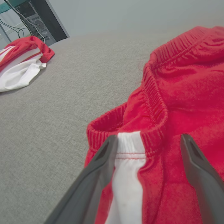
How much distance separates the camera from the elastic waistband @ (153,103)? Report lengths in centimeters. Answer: 11.5 centimeters
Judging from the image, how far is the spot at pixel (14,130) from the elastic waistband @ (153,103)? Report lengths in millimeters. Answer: 184 millimeters
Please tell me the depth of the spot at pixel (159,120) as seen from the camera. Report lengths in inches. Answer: 4.1 inches
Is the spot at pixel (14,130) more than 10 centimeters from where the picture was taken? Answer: yes
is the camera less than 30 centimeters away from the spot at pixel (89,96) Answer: yes
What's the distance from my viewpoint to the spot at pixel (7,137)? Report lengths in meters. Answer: 0.217 meters
